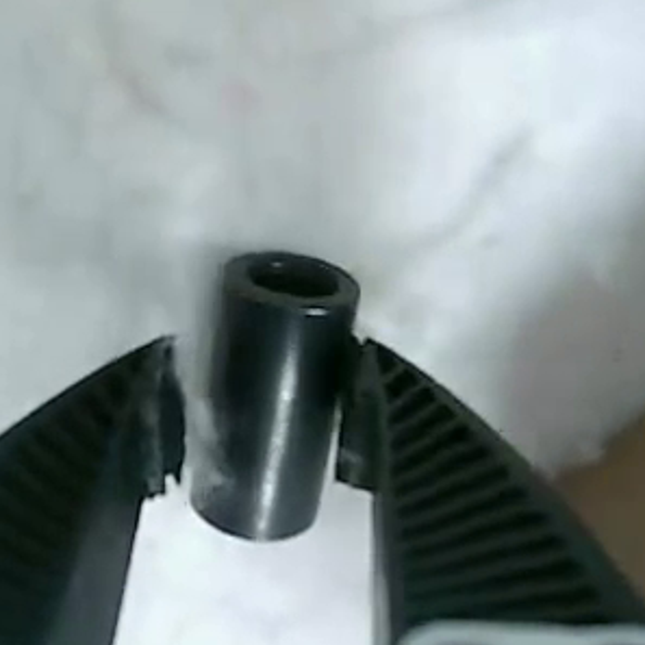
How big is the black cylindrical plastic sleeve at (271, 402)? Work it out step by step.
True size ≈ 3.8 cm
Edges: (246, 538), (299, 256)
Size in the image = √((299 − 246)² + (538 − 256)²) = 287 px
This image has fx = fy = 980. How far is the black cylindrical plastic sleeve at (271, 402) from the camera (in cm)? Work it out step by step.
Distance = focal length × true size ÷ size in the image = 980 × 3.8 ÷ 287 = 13.0 cm
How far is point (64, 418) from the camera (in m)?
0.115
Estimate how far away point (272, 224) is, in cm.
13.4
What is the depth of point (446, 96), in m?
0.129
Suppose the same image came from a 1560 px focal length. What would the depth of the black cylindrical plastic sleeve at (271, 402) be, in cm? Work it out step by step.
Distance = focal length × true size ÷ size in the image = 1560 × 3.8 ÷ 287 = 20.7 cm
